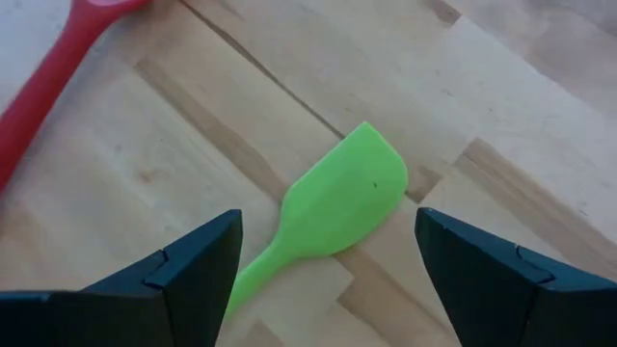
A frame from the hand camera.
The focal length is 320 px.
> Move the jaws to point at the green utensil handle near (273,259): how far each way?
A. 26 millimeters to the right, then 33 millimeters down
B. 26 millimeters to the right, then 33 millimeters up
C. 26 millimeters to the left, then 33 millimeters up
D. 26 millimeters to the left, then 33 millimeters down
D
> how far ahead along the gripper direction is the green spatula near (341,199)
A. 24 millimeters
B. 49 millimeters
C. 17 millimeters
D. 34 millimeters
D
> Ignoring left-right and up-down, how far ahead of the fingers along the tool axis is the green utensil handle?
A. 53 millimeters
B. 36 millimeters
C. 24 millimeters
C
